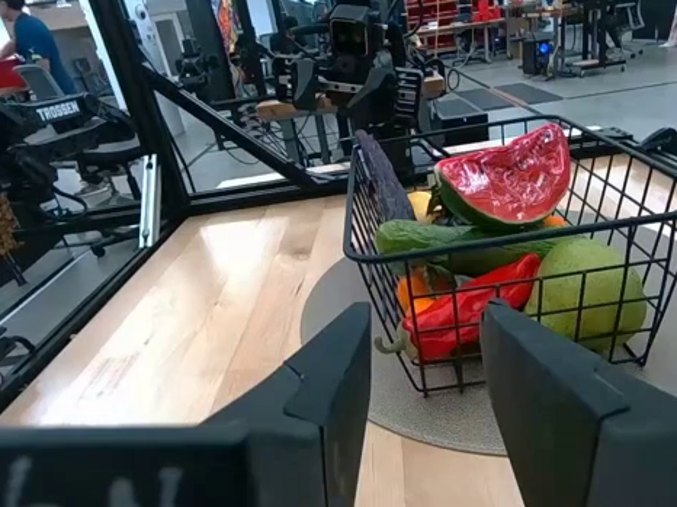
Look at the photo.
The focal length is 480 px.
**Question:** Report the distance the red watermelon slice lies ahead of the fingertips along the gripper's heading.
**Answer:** About 282 mm

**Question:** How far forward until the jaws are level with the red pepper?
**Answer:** About 201 mm

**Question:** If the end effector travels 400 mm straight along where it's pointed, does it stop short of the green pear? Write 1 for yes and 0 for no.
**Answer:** 0

